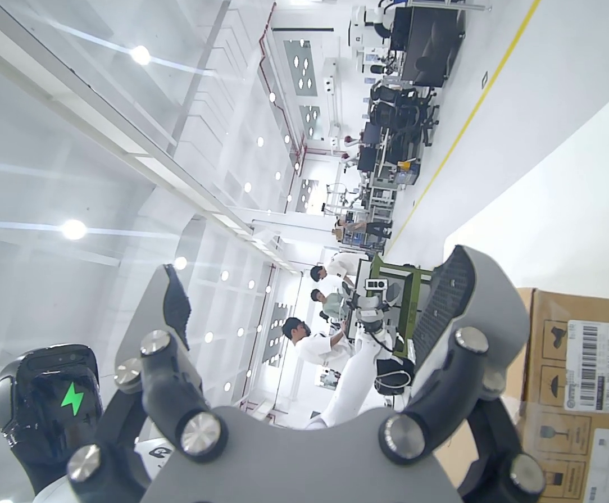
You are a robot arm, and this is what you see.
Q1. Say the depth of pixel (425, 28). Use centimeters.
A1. 334.1 centimetres

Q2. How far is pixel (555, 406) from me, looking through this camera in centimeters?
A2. 23.0 centimetres

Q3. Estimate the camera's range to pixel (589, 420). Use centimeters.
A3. 22.1 centimetres

